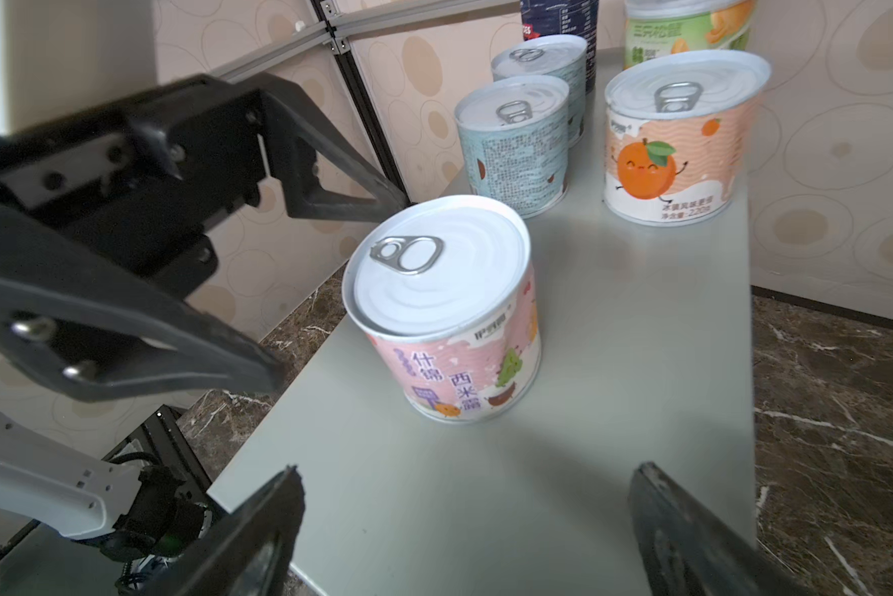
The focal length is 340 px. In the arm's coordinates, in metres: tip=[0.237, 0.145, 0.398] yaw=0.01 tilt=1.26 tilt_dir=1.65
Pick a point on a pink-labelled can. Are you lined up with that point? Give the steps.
Pink-labelled can: pixel (444, 316)
Where the gripper would land if lowered straight down: (491, 525)
Offset right in the image ~ -0.003 m
Offset up in the image ~ 0.045 m
Image right, in the arm's axes = (cos(yaw), sin(yaw)) = (cos(0.01), sin(0.01)) = (1.000, 0.010)
Image up, in the arm's axes = (-sin(yaw), cos(yaw)) = (-0.010, 1.000)
Move = offset right * image right + offset up * image up = -0.003 * (1.000, 0.010) + 0.045 * (-0.010, 1.000) = (-0.003, 0.045) m
Goal = tip + move = (0.237, 0.145) + (-0.003, 0.045) = (0.234, 0.190) m
Length of the move = sqrt((-0.003)**2 + 0.045**2) = 0.045 m
Lined up (within 0.02 m)? 0.045 >= 0.02, so no
